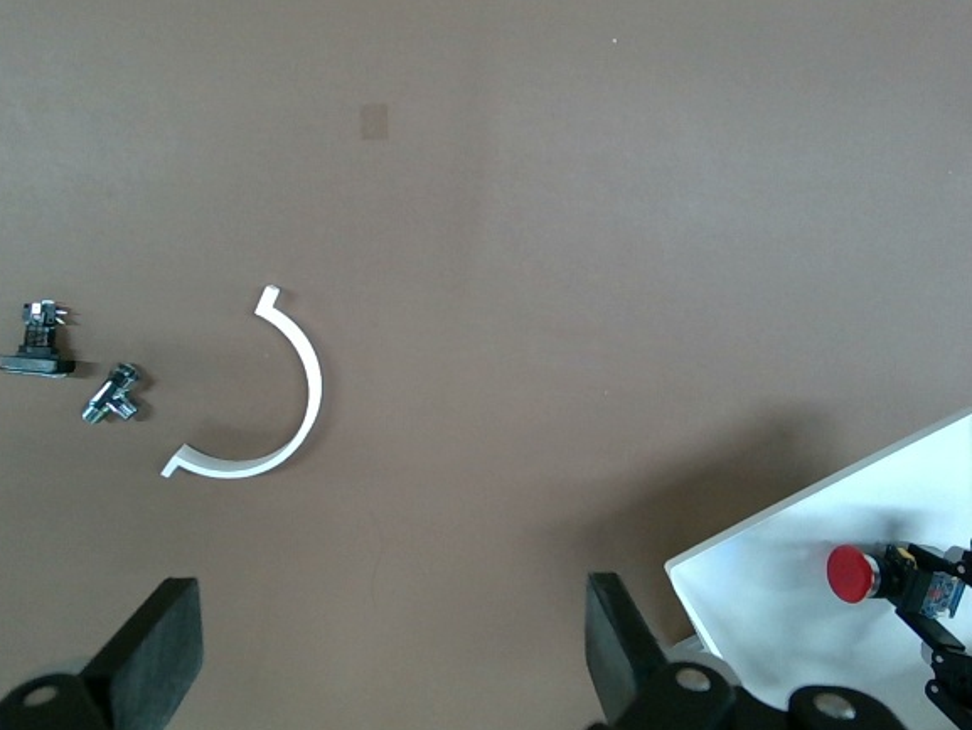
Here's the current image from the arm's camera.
Q1. I'd like the distance from the camera to the red-capped button. (in millimetres) Number only.
A1. 444

Q2. how wide the red-capped button is (millimetres)? Number only.
A2. 33

